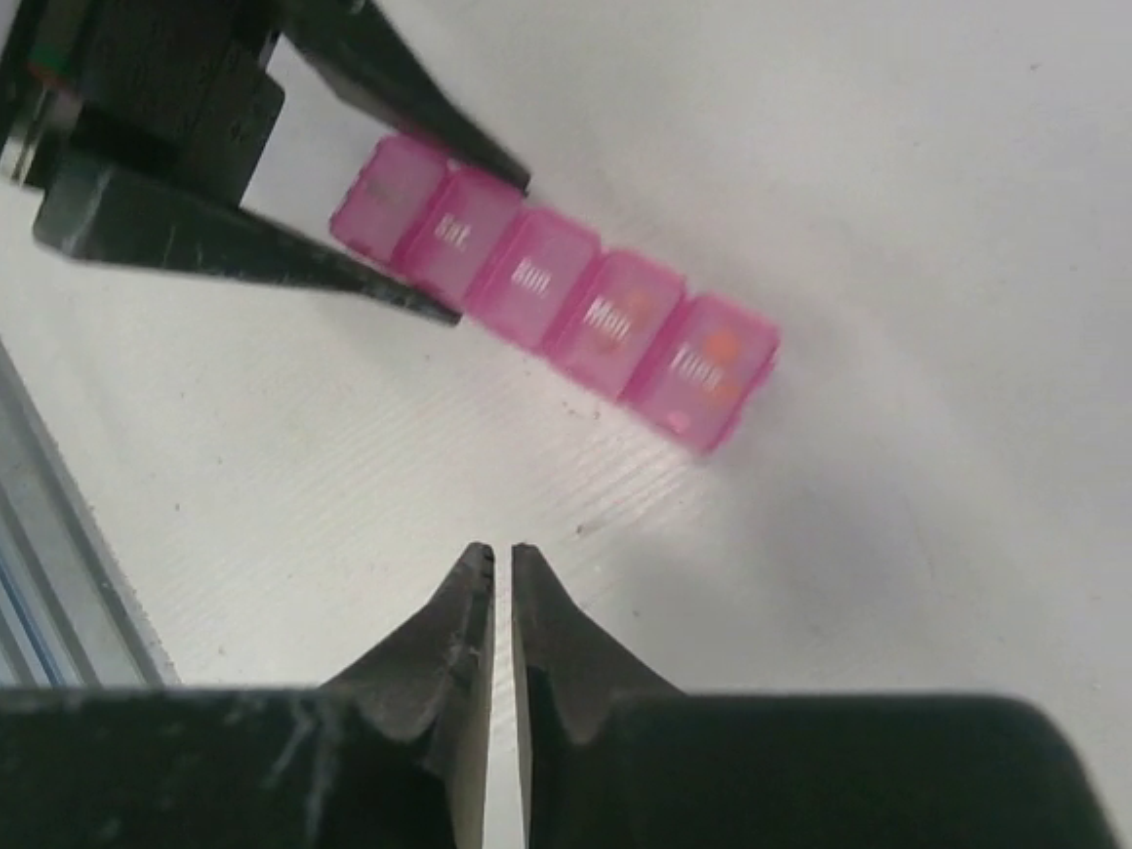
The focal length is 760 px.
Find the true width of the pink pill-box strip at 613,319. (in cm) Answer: That'd be about 3.9 cm.
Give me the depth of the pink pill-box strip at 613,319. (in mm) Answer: Close to 214 mm.
